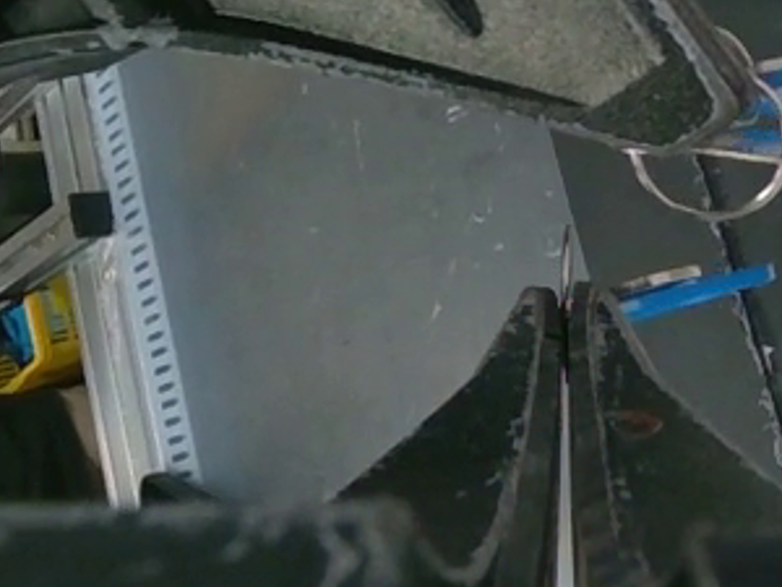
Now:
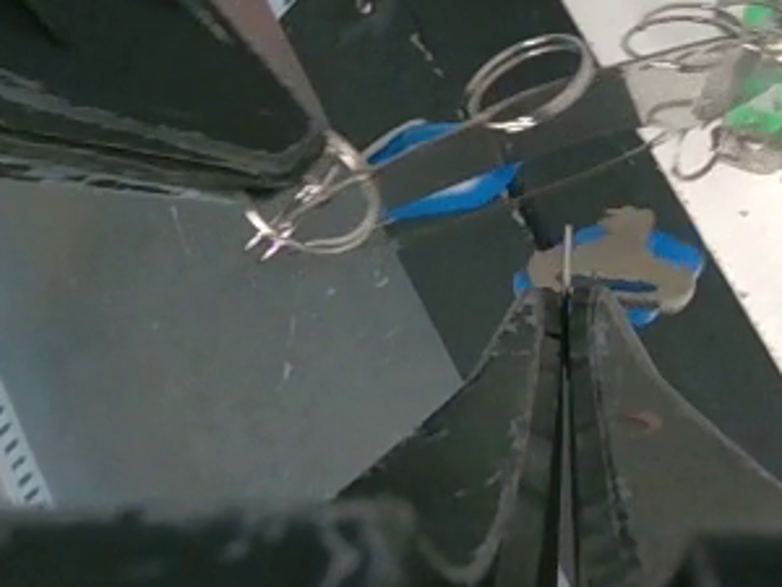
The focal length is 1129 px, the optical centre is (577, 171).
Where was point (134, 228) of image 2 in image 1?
[312, 129]
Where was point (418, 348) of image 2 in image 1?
hidden
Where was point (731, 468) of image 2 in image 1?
on the gripper
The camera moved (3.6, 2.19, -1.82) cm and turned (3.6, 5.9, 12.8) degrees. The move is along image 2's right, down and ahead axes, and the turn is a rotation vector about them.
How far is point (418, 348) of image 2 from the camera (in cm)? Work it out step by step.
In image 1: hidden, so can't triangulate
Depth: about 46.4 cm
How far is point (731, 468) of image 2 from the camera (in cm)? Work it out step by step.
In image 1: it moves with the camera, so can't triangulate
Depth: about 8.6 cm
